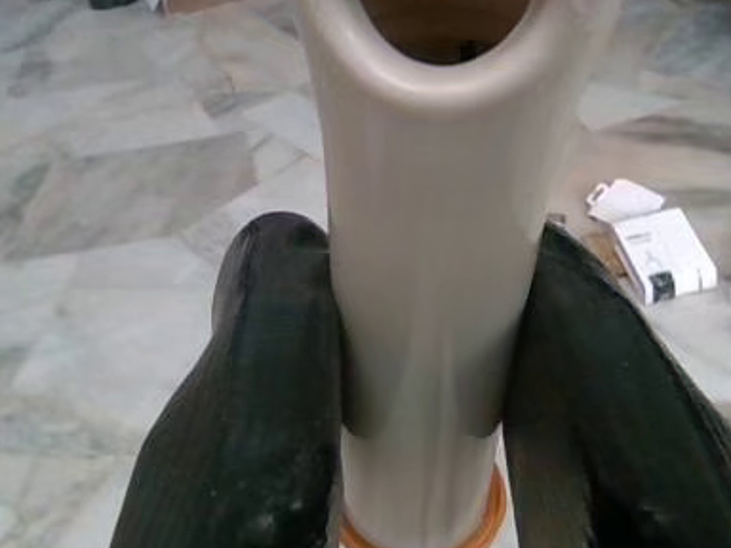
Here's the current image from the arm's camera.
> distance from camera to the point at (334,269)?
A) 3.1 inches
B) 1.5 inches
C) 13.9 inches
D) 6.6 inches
A
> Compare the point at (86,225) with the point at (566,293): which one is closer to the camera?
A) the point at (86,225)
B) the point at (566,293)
B
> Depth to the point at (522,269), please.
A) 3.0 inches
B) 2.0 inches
A
